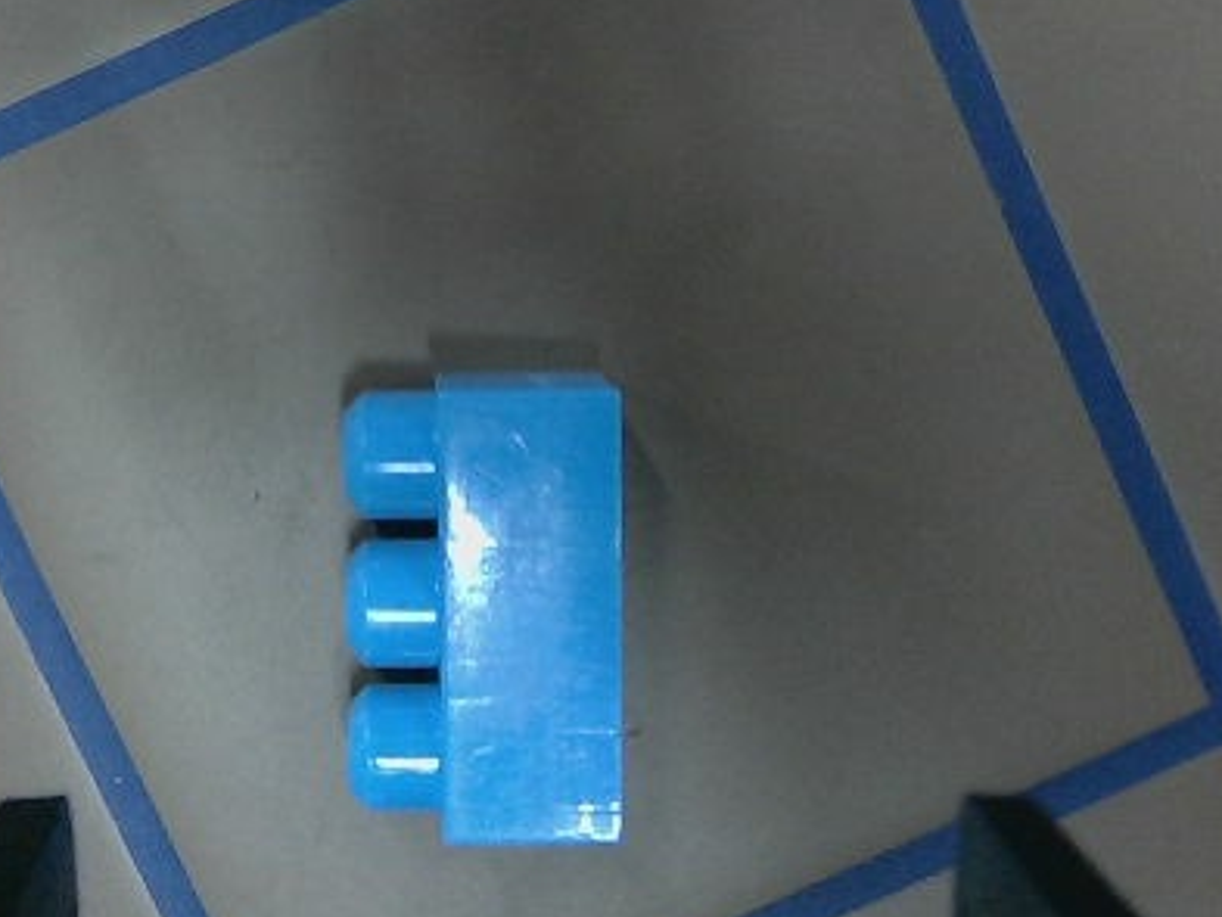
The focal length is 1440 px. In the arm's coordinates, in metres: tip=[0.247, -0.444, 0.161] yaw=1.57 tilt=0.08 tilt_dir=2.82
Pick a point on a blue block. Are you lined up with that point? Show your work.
Blue block: at (505, 607)
Spot straight below the gripper: (462, 563)
Error right in the image ≈ 0.009 m
Error up in the image ≈ -0.010 m
Image right, in the arm's axes = (cos(yaw), sin(yaw)) = (cos(1.57), sin(1.57)) = (0.001, 1.000)
Image up, in the arm's axes = (-sin(yaw), cos(yaw)) = (-1.000, 0.001)
Move = error right × image right + error up × image up = 0.009 × (0.001, 1.000) + (-0.010) × (-1.000, 0.001) = (0.010, 0.009) m
Target = tip + move = (0.247, -0.444) + (0.010, 0.009) = (0.257, -0.435) m
Distance to move = √(0.010² + 0.009²) = 0.013 m
Lined up (within 0.02 m)? 0.013 < 0.02, so yes
